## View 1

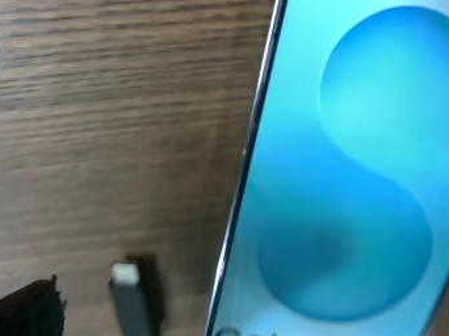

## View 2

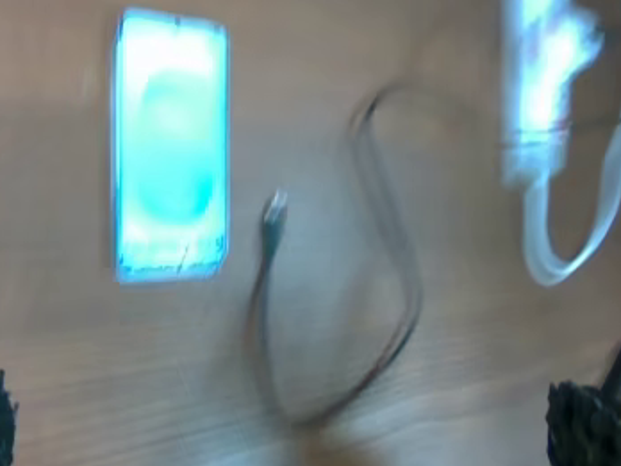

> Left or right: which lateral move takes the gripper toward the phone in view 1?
Right.
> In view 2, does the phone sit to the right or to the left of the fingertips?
Left.
